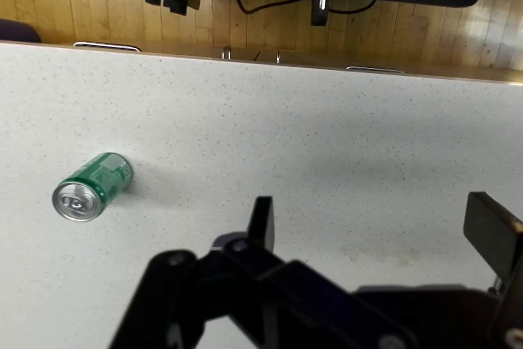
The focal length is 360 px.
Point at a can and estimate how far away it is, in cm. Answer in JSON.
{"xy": [94, 184], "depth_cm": 43.9}
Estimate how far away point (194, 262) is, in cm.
10.9
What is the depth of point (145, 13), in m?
1.20
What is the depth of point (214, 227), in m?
0.57
